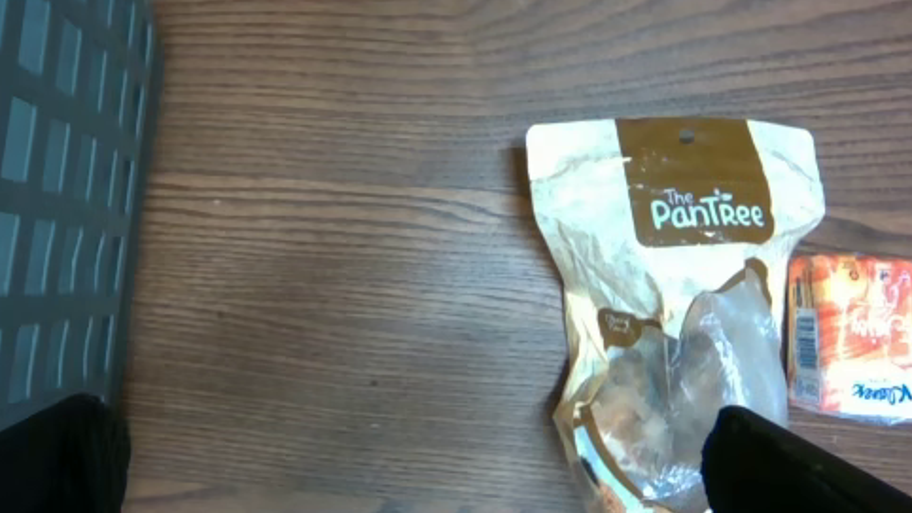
**Would choosing the Pantree pouch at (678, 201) be an error if the request was for whichever of the Pantree pouch and the orange packet at (858, 328) is further left in the image?
(1) no
(2) yes**
1

**To keep a napkin apart from the orange packet at (858, 328), which side of the photo, left or right, should it be placed on?
(1) right
(2) left**
2

**Which side of the frame, left or right, holds the Pantree pouch?
(1) left
(2) right**
2

